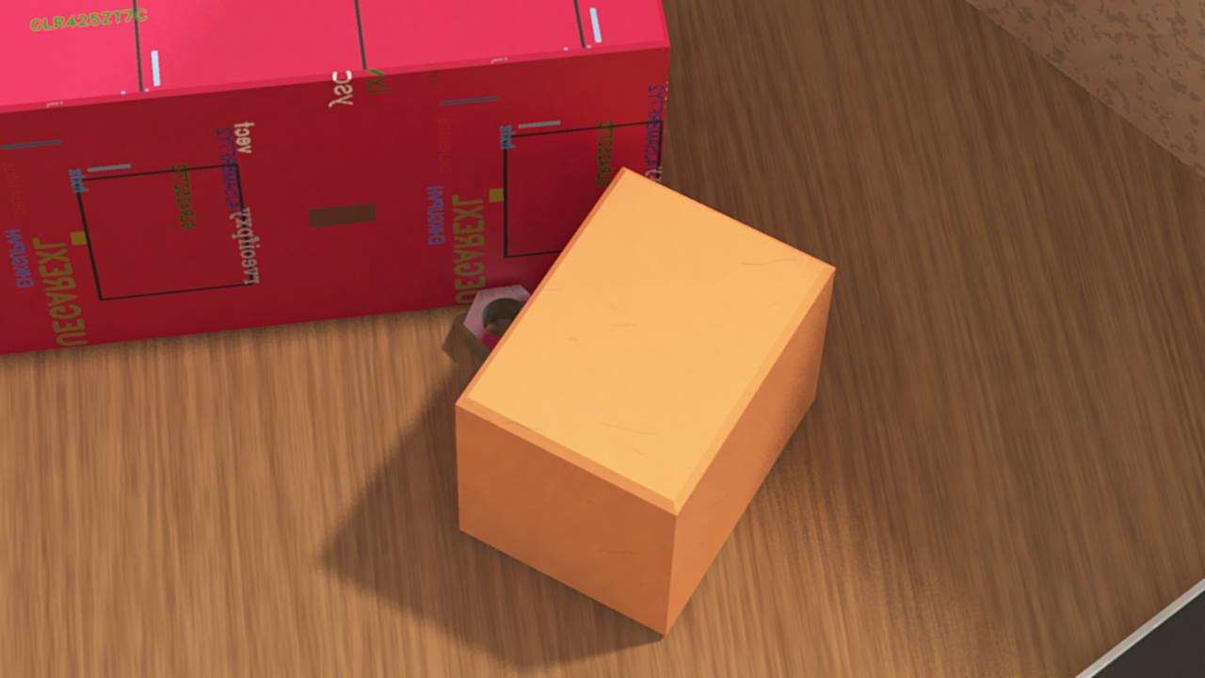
What distance separates the block located at 641,398 from the point at 483,449? (in meters) -> 0.027
which one is more distant the point at 653,508 or the point at 665,5 -> point at 665,5
How much distance separates the camera from the block located at 641,398? (in meters) -> 0.471
Tell me how far into the scene the point at 457,267 sits, measured from the camera. (in meters) -> 0.520
Need depth of the point at 483,449 from the camera. (in meters) -> 0.478
Say the depth of the point at 214,210. (in meters) -> 0.496
